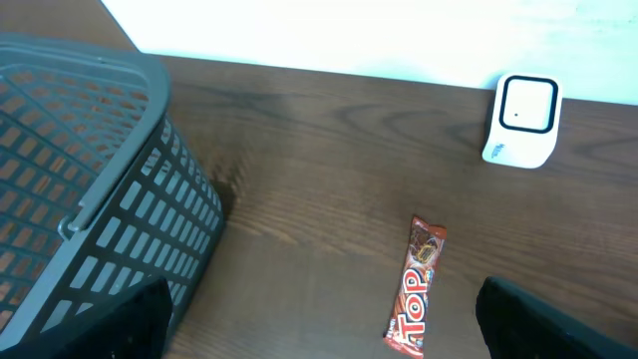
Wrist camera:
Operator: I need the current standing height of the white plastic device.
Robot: Approximately 88 mm.
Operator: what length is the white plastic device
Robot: Approximately 135 mm.
